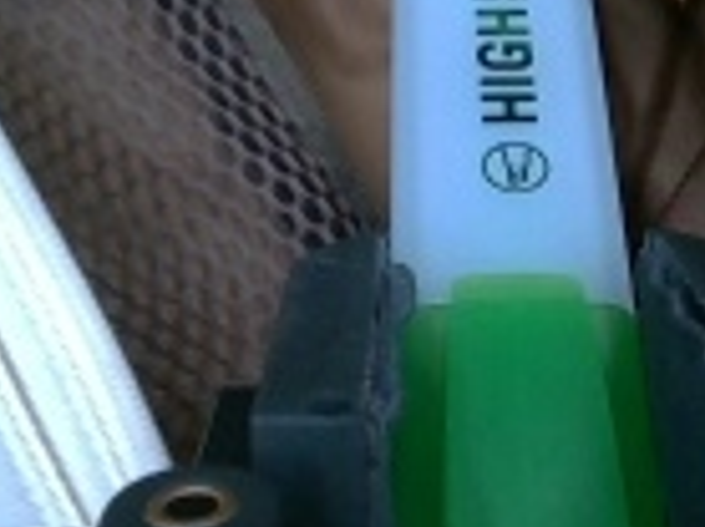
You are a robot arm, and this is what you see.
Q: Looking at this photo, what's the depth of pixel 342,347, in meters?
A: Roughly 0.08 meters from the viewpoint.
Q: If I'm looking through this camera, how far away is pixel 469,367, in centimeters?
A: Its depth is about 9 centimeters.
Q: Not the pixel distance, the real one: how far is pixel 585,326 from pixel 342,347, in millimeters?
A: Best guess: 24 millimeters.
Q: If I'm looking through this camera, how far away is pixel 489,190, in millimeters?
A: Pixel 489,190 sits about 108 millimeters away.
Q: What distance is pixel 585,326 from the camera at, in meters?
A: 0.09 meters, roughly.
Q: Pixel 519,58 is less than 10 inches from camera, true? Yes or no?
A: Yes
